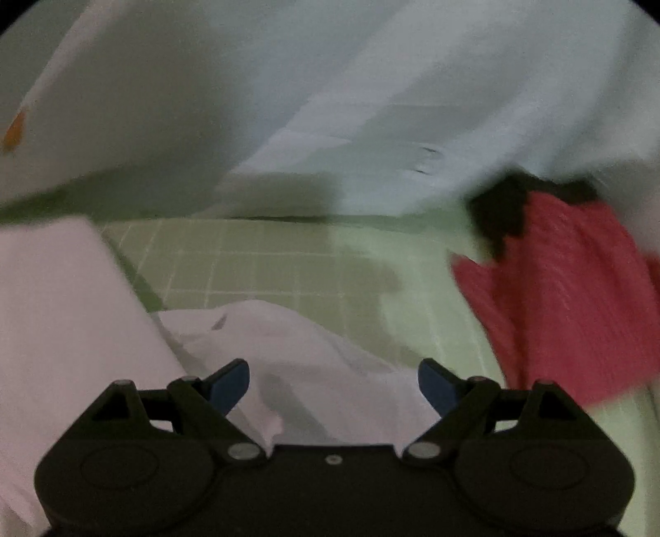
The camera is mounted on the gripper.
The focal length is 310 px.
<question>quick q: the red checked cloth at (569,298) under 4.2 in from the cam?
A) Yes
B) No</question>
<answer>B</answer>
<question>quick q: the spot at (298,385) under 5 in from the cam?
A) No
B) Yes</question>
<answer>A</answer>
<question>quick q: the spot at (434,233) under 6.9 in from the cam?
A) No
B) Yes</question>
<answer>A</answer>
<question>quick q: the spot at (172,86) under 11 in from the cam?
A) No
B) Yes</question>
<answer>B</answer>
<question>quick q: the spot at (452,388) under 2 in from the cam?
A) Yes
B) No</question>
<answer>B</answer>
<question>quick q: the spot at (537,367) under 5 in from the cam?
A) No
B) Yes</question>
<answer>A</answer>
